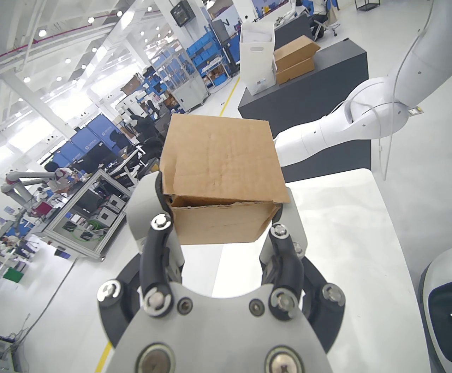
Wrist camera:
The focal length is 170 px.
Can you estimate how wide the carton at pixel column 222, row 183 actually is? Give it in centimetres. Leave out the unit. 7.8
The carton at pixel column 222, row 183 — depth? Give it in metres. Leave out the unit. 0.106
